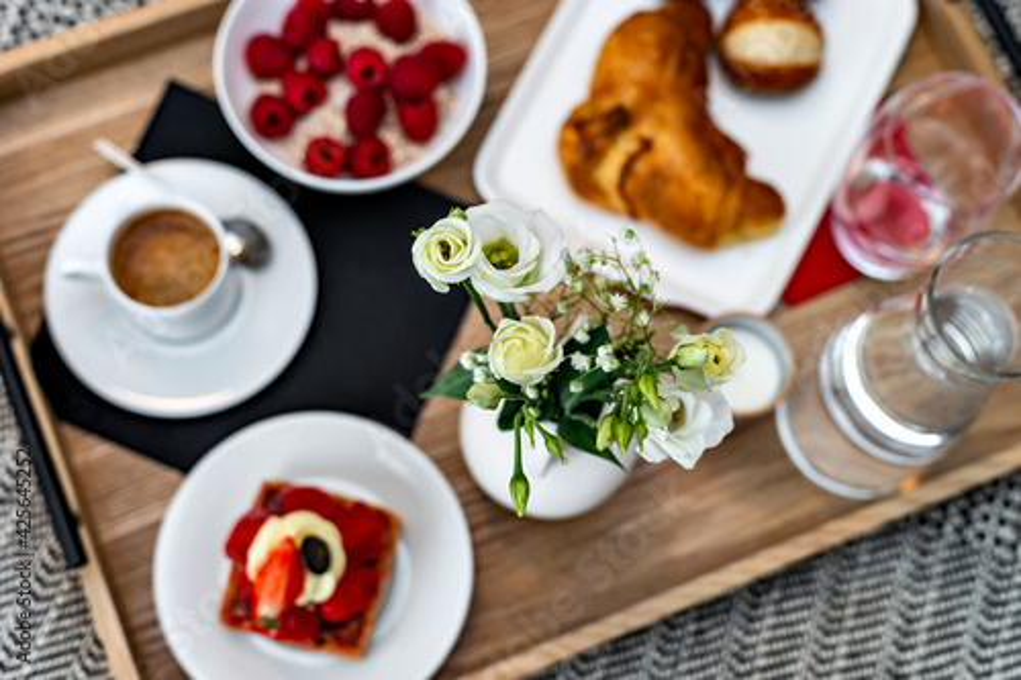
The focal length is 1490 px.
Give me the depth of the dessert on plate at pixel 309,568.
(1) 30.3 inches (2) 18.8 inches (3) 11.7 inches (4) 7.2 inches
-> (1) 30.3 inches
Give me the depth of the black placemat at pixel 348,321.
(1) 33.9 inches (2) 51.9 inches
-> (1) 33.9 inches
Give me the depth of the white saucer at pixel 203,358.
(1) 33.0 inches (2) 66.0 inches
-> (1) 33.0 inches
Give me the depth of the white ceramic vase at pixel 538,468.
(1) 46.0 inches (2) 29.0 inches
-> (2) 29.0 inches
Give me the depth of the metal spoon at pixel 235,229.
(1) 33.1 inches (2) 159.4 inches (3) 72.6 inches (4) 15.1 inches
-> (1) 33.1 inches
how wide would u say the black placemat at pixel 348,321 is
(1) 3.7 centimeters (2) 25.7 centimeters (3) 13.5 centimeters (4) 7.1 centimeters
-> (2) 25.7 centimeters
